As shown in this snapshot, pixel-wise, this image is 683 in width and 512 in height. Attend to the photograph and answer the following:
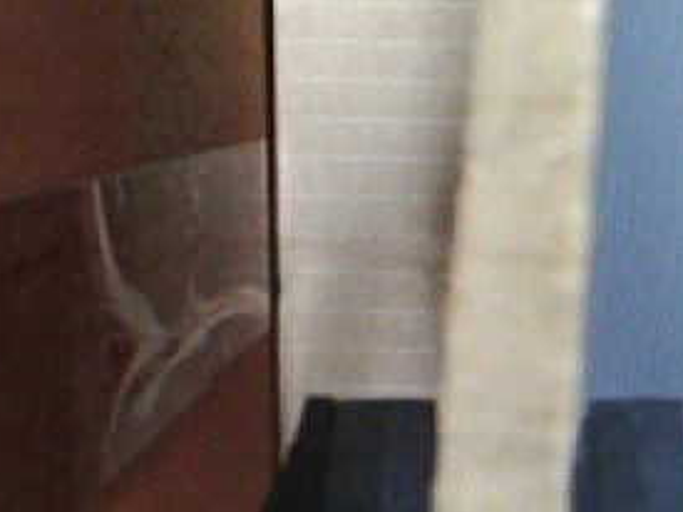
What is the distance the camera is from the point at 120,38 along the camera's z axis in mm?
152

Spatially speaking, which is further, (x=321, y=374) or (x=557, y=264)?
(x=321, y=374)

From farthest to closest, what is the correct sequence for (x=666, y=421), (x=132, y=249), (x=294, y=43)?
(x=294, y=43) → (x=132, y=249) → (x=666, y=421)

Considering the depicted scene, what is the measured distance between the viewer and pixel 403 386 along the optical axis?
26.7 cm

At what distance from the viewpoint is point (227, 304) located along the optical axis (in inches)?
8.29

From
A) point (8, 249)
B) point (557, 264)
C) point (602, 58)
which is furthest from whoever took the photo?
point (602, 58)

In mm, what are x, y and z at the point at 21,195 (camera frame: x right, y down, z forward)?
(-32, -6, 130)

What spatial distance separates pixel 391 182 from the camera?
0.846 ft

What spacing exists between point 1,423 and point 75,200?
0.027 meters

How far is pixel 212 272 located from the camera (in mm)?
200

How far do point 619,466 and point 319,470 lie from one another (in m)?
0.023

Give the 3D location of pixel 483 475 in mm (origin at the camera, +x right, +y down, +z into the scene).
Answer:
(8, 13, 72)

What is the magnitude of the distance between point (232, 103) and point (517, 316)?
0.149m

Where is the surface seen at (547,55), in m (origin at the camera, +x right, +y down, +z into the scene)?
(0.011, -0.011, 0.067)

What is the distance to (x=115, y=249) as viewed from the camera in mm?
156

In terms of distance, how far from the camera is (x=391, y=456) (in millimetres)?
99

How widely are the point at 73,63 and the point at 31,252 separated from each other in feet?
0.070

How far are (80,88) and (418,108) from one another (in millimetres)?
124

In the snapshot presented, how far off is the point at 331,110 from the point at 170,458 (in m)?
0.094

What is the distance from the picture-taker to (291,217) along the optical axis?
25.6 cm

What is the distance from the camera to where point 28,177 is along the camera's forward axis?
5.12 inches

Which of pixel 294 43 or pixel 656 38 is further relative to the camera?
pixel 656 38

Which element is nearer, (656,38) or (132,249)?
(132,249)
